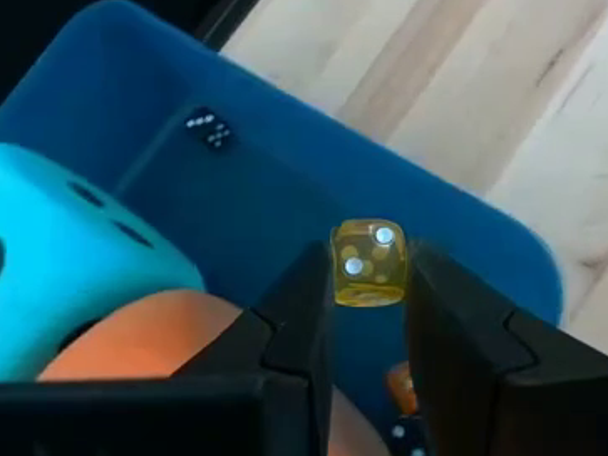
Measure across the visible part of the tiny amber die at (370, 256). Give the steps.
Real size ≈ 1.6 cm
Edges: (370, 220), (370, 305)
Apparent size = 305 − 220 = 85 px
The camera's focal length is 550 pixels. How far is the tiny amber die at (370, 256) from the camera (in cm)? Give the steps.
Depth = focal length × real size ÷ apparent size = 550 × 1.6 ÷ 85 = 10.4 cm
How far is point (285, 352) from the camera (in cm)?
6.3
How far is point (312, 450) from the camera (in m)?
0.065
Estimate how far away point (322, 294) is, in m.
0.079
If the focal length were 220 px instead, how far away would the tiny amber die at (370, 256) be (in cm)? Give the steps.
Depth = focal length × real size ÷ apparent size = 220 × 1.6 ÷ 85 = 4.1 cm
